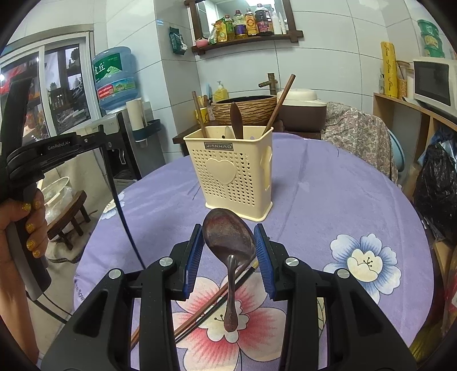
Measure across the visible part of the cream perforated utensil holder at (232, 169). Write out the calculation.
True size: about 13.4 cm
Opposite edges: (196, 173), (271, 173)
Size in the image = 271 - 196 = 75 px
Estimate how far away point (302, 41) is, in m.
0.775
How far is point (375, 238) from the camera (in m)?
0.211
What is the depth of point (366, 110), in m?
0.864
